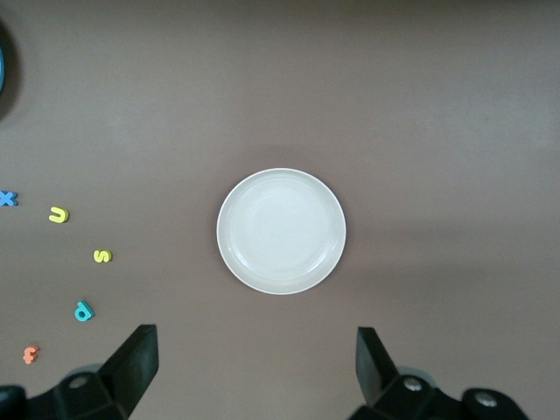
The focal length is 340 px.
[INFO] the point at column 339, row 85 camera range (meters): 0.513
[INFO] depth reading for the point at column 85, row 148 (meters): 0.528
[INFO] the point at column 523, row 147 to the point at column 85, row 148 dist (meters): 0.688
